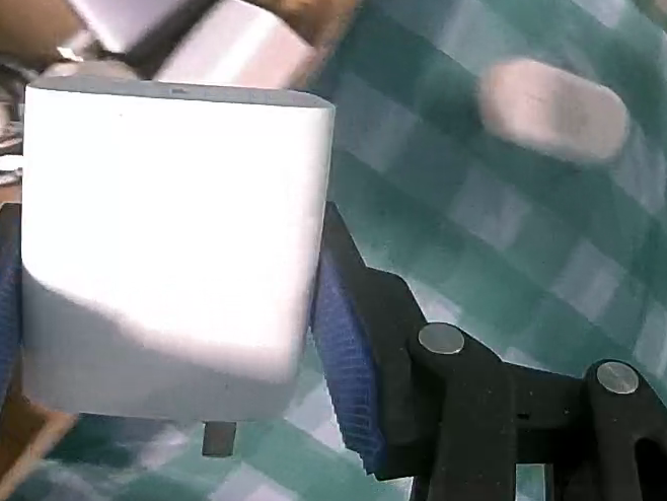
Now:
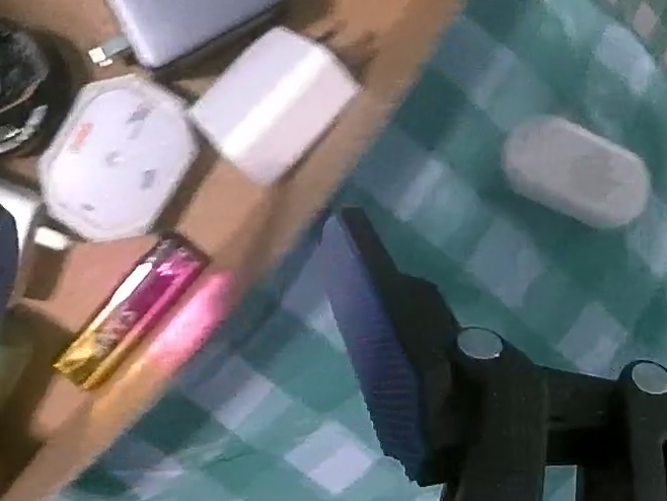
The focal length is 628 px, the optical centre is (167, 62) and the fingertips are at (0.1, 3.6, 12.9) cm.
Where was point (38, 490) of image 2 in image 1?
[27, 451]
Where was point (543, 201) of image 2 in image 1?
[521, 143]
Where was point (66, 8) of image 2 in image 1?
out of view
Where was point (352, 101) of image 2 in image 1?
[305, 59]
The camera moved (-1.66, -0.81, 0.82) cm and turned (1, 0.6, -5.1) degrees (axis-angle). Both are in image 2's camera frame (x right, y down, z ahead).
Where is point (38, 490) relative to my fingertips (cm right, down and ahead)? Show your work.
Match in image 1: (27, 451)
Lens distortion: too large to triangulate
Depth ~ 15.9 cm
Right of the camera ~ -4.0 cm
Down from the camera ~ 13.3 cm
From the fingertips = (right, down, depth) - fingertips = (-4.0, 13.3, 15.9) - (0.1, 3.6, 12.9) = (-4.1, 9.7, 3.0) cm
Between the fingers? no
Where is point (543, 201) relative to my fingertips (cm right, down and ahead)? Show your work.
Match in image 1: (521, 143)
Lens distortion: too large to triangulate
Depth ~ 22.6 cm
Right of the camera ~ 15.9 cm
Down from the camera ~ 5.9 cm
From the fingertips = (right, down, depth) - fingertips = (15.9, 5.9, 22.6) - (0.1, 3.6, 12.9) = (15.8, 2.3, 9.7) cm
Between the fingers? no
